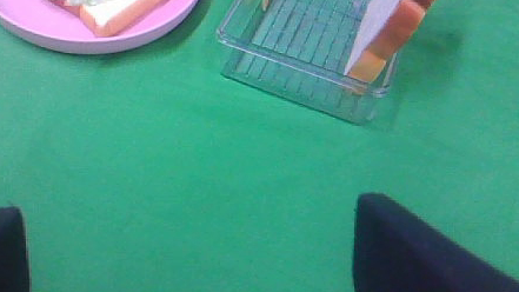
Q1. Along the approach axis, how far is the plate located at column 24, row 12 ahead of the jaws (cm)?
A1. 39.5

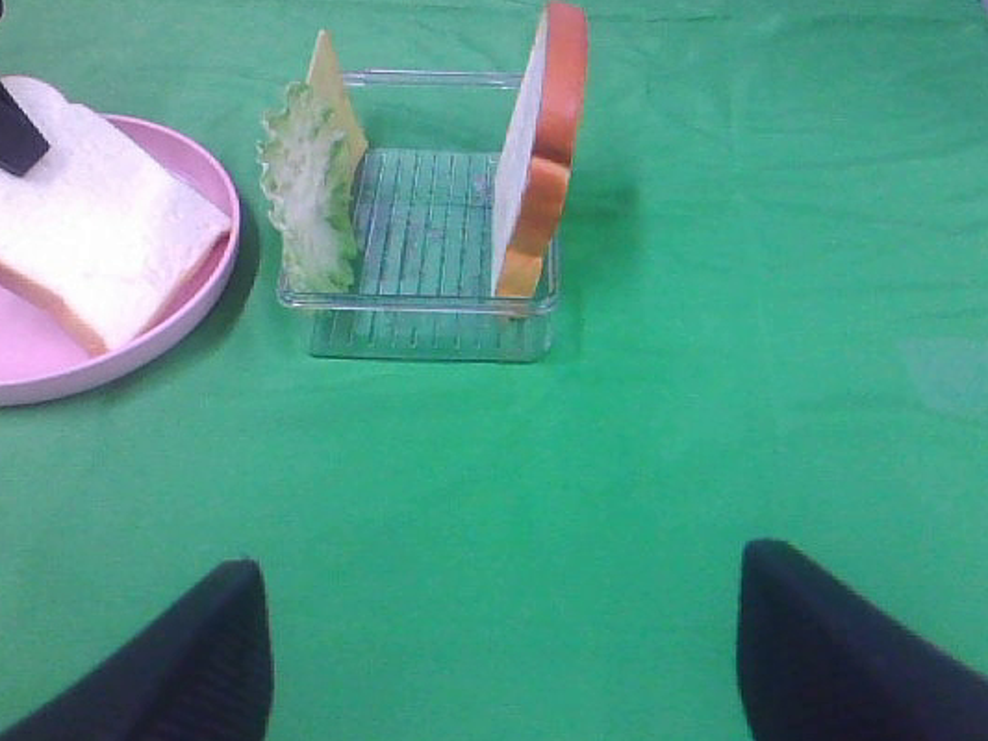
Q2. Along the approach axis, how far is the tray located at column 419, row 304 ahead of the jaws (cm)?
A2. 31.4

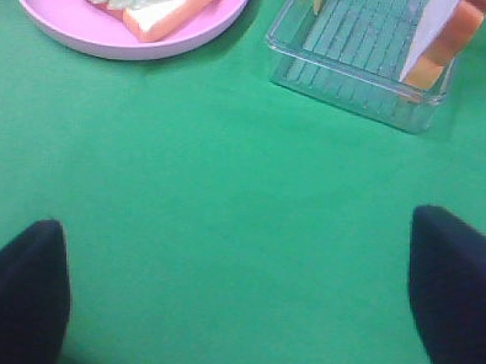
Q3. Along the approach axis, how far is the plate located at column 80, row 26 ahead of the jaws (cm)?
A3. 38.7

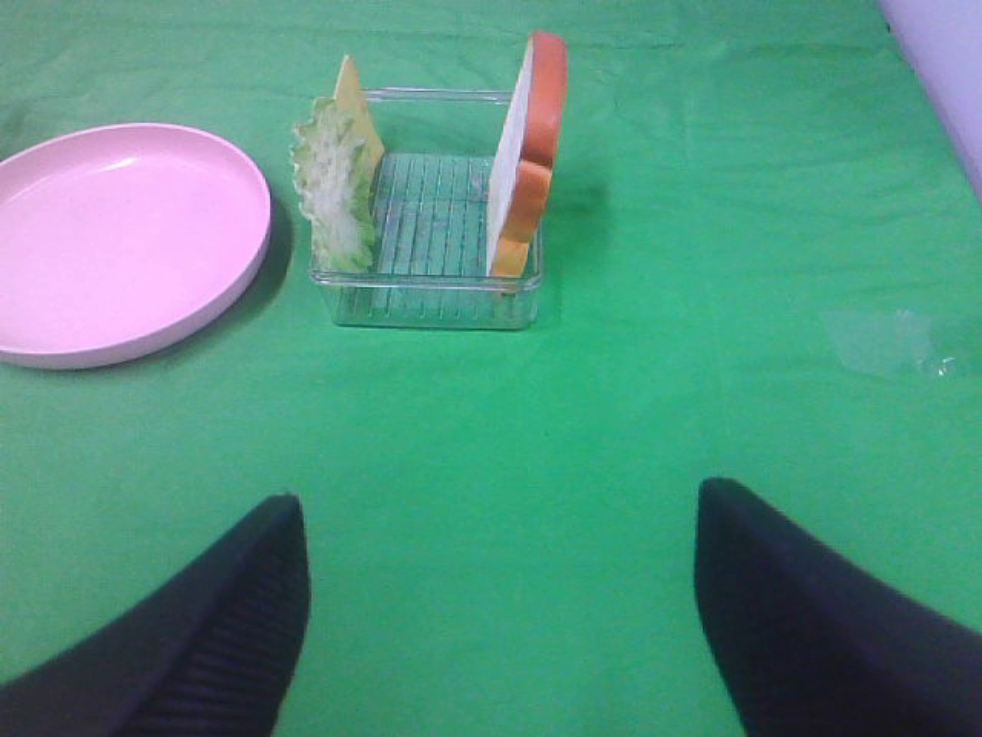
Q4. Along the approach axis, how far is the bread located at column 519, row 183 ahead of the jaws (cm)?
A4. 31.9

